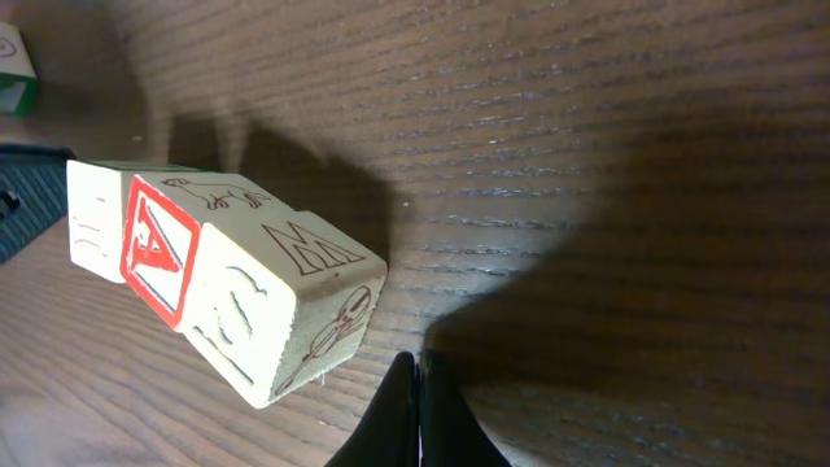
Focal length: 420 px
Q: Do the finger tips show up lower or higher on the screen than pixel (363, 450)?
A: Higher.
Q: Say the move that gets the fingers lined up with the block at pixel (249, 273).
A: Left by 32 millimeters and up by 29 millimeters.
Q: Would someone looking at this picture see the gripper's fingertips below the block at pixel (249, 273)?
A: Yes.
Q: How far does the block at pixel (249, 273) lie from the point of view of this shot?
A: Around 83 millimeters.
